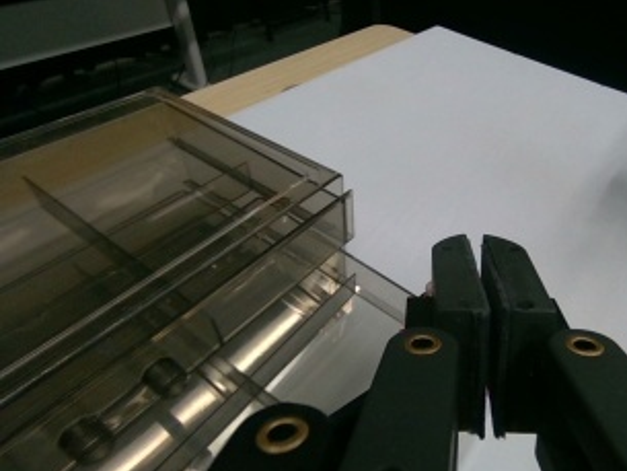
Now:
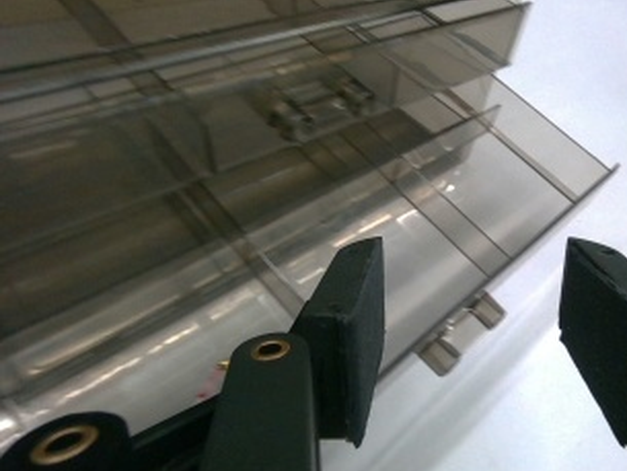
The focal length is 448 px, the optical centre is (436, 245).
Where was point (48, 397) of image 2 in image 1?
out of view
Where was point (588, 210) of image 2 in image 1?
hidden
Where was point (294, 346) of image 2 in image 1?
on the gripper
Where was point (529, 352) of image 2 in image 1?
out of view
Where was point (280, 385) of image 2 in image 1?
on the gripper
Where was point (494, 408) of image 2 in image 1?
out of view
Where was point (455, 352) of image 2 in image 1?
out of view
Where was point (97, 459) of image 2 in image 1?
on the gripper
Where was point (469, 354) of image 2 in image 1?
out of view
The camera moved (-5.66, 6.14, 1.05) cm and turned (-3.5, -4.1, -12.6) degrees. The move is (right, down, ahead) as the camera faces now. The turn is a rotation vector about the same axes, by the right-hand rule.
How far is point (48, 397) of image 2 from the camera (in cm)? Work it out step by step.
In image 1: out of view, so can't triangulate
Estimated depth ≈ 15.5 cm
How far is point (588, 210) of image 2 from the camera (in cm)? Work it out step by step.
In image 1: hidden, so can't triangulate
Estimated depth ≈ 27.8 cm
